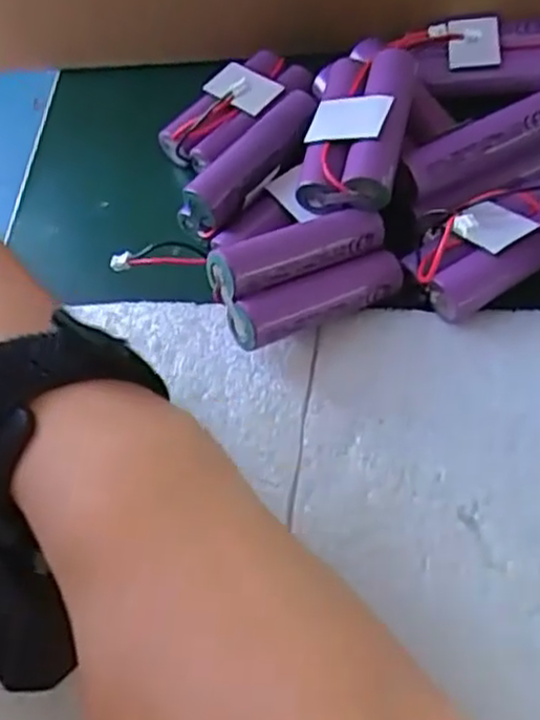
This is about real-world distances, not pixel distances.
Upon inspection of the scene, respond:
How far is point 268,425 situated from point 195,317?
5.4 cm

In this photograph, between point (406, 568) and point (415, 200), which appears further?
point (415, 200)

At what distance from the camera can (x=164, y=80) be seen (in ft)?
1.235

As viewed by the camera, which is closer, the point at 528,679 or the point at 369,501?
the point at 528,679

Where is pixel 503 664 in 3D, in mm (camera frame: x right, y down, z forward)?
(65, 84, 215)

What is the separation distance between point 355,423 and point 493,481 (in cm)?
4.6

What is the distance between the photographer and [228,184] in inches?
11.47

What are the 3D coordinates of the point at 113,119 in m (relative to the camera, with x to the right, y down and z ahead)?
(-0.083, -0.127, 0.400)

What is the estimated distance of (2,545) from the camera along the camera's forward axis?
0.661 feet

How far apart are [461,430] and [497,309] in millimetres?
51

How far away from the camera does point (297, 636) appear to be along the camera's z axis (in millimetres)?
158

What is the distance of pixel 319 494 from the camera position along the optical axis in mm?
244

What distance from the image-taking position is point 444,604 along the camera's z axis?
0.224 meters

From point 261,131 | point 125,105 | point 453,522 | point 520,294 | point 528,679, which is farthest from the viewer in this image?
point 125,105

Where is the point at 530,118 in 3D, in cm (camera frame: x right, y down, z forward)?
(9.7, -9.0, 28.3)

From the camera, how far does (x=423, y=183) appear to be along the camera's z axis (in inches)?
10.87

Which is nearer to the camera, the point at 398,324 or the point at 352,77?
the point at 398,324

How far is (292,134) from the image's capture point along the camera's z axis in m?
0.293

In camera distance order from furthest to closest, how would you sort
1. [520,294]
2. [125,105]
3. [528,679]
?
[125,105]
[520,294]
[528,679]

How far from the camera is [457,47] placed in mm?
311

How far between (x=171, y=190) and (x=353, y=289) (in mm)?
192

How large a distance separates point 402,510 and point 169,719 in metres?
0.117
